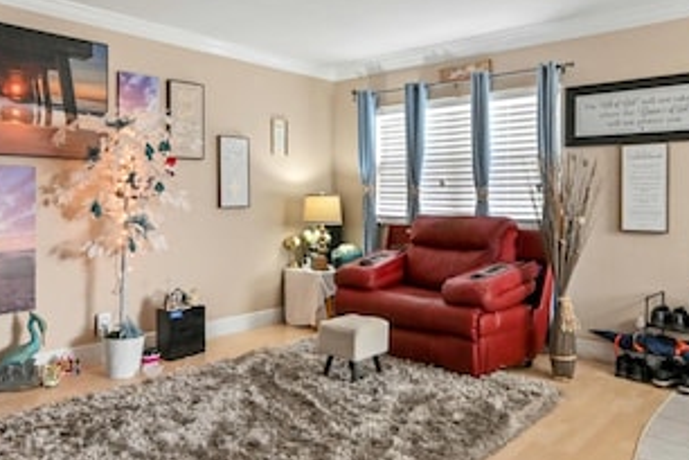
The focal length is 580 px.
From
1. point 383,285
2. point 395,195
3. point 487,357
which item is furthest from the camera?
point 395,195

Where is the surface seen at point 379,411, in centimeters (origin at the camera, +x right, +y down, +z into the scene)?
(20, 98, 324)

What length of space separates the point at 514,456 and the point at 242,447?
4.25ft

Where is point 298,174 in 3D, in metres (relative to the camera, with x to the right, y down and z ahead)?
(-0.45, -0.57, 5.89)

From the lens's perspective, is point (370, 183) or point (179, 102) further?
point (370, 183)

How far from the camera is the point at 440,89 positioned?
17.4 feet

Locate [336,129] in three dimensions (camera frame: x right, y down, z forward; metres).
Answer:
(-0.07, -1.09, 6.22)

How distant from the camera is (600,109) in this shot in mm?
4316

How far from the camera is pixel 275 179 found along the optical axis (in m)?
5.65

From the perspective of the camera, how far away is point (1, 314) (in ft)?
12.8

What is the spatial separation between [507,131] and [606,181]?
37.4 inches

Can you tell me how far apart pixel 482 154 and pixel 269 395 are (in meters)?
2.69

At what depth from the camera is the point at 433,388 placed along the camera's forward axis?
141 inches

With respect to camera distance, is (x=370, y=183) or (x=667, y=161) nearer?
(x=667, y=161)

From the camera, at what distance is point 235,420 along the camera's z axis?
10.4 feet

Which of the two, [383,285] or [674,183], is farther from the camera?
[383,285]

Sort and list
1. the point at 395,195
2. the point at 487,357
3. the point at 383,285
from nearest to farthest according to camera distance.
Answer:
the point at 487,357 < the point at 383,285 < the point at 395,195

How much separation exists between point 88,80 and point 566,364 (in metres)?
3.92

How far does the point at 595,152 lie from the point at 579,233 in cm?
66

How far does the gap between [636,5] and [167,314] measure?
4.10 meters

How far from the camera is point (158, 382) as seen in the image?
151 inches

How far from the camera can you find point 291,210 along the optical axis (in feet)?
19.2

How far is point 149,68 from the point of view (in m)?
4.60
